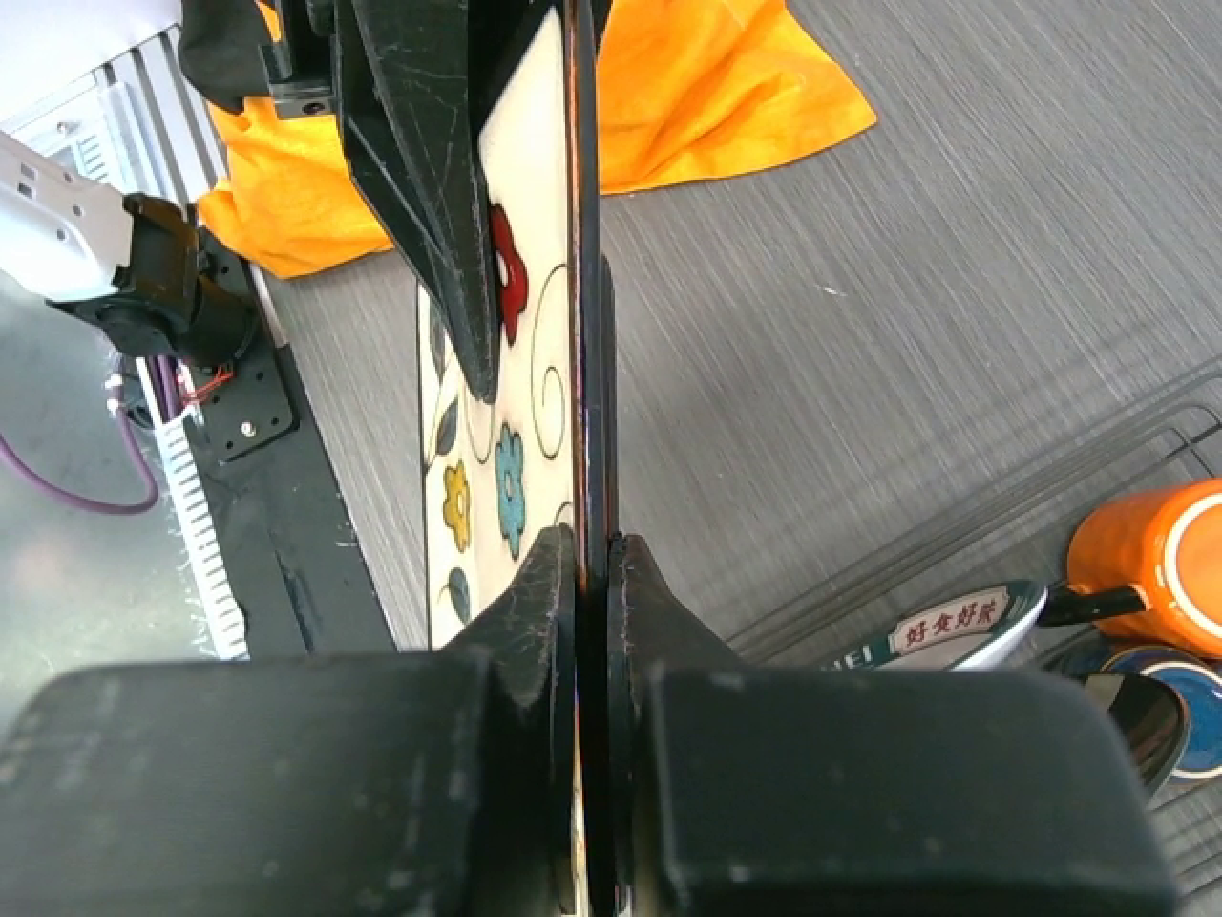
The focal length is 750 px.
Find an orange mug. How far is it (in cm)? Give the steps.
Pixel: (1148, 545)
Endpoints: (1144, 493), (1144, 640)
Span in pixels = 640 − 493 = 147 px
True span ≈ 7.3 cm
Depth = focal length × true span ÷ span in pixels = 750 × 7.3 ÷ 147 = 37.2 cm
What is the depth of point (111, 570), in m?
0.566
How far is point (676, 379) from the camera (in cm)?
51.3
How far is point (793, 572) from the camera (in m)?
0.473
